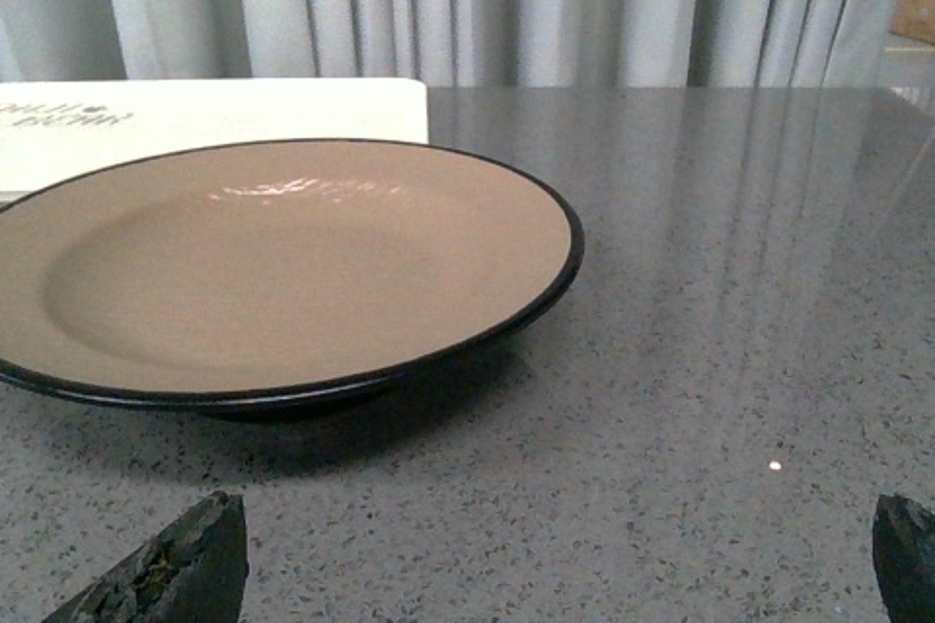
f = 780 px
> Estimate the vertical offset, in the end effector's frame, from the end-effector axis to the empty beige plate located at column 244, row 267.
Down: 6.7 centimeters.
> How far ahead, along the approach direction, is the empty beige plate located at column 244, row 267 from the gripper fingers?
22.5 centimeters.
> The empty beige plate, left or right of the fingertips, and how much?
Left: 10.9 centimeters.
